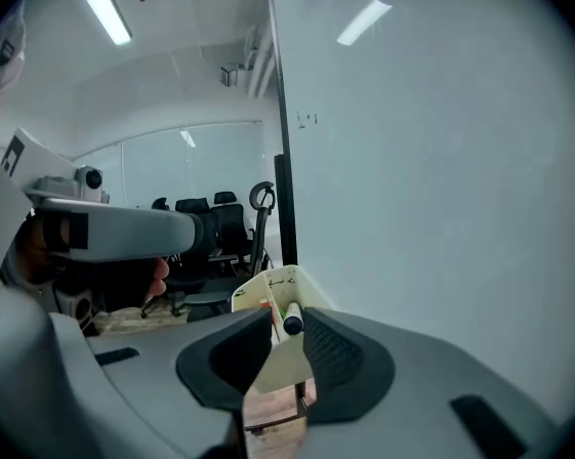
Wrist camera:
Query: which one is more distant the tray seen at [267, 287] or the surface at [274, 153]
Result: surface at [274, 153]
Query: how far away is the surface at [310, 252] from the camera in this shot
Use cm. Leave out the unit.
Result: 18.7
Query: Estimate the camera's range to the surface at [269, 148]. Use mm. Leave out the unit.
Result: 2319
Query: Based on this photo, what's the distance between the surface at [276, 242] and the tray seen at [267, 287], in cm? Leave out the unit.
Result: 82.1
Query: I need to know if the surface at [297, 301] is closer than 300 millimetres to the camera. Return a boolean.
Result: true
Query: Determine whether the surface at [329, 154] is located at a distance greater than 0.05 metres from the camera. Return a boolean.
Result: true
